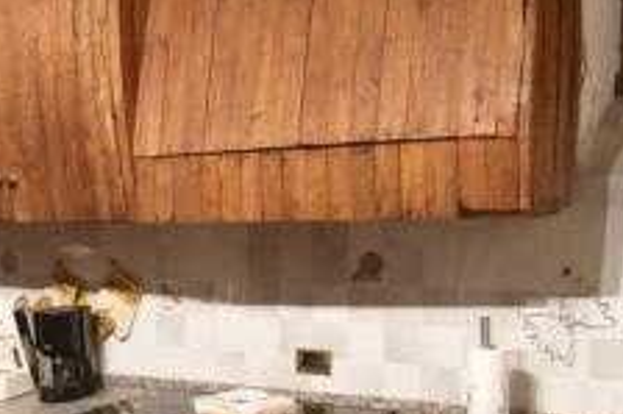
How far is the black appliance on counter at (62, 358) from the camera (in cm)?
299.2
